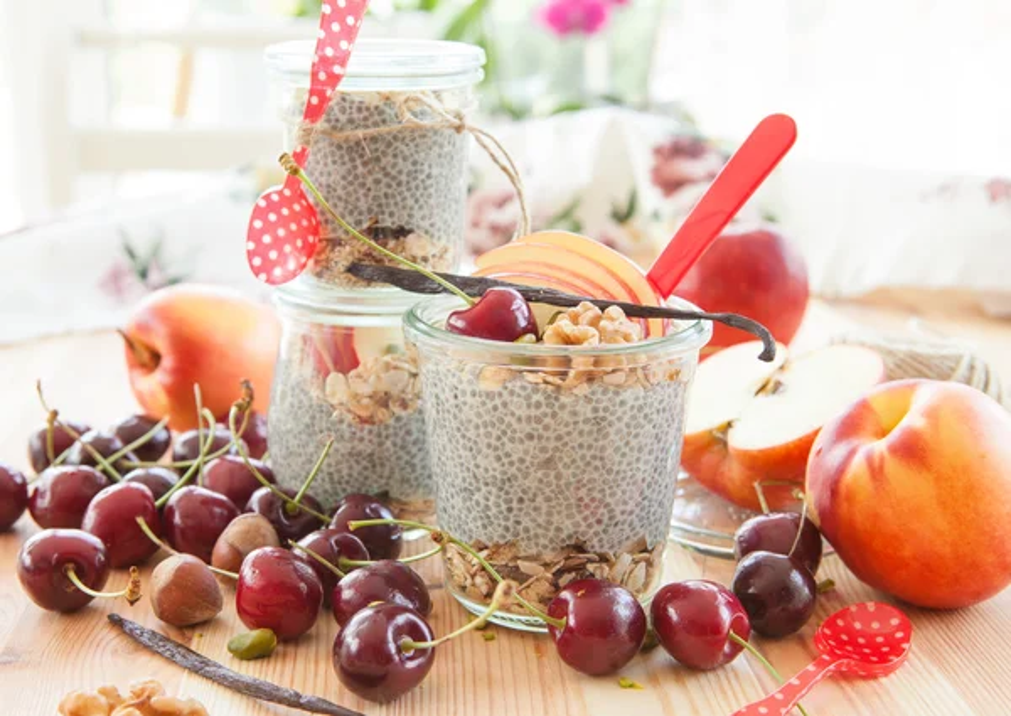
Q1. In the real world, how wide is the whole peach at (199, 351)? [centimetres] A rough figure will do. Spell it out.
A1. six centimetres

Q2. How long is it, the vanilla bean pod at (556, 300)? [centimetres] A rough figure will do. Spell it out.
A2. thirteen centimetres

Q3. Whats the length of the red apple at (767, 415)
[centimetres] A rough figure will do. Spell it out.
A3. seven centimetres

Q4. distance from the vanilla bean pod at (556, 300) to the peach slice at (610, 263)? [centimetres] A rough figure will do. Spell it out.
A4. three centimetres

